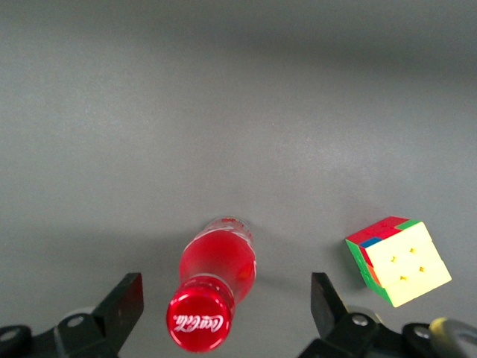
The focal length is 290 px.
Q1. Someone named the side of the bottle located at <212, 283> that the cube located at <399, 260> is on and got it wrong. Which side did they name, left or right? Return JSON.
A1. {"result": "left"}

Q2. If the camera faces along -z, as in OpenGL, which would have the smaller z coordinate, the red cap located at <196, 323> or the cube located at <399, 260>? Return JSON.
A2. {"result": "the cube"}

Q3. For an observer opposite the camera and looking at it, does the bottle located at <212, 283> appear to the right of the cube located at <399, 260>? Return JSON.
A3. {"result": "yes"}

